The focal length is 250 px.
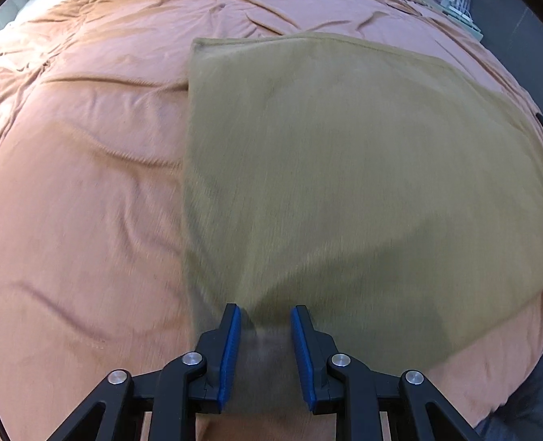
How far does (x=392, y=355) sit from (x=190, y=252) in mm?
132

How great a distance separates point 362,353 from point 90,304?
0.540ft

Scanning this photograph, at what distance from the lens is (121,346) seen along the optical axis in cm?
10.9

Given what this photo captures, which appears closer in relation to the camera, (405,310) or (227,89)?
(405,310)

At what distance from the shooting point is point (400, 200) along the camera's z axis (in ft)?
0.50

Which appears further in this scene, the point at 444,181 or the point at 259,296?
the point at 444,181

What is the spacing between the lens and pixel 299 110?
0.18 m

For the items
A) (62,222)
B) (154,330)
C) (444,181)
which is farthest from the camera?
(444,181)

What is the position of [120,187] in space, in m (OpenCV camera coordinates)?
(-0.104, -0.025, 0.148)

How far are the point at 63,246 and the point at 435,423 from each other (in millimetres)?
220

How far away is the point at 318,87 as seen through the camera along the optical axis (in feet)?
0.63

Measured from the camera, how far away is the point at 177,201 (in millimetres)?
145

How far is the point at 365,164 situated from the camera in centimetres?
16.0

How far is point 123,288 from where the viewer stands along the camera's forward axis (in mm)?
122

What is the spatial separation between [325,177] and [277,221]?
0.04 m

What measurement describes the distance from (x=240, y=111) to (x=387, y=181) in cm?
11.7

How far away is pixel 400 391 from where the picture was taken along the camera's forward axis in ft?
0.19

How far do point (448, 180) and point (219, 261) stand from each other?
182 mm

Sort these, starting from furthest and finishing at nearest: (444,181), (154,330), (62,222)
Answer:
(444,181) → (62,222) → (154,330)

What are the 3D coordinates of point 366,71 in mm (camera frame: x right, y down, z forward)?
(99, -157, 211)

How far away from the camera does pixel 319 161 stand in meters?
0.16

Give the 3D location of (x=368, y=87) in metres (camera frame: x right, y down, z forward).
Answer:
(0.091, -0.127, 0.198)

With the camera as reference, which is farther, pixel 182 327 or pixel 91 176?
pixel 91 176
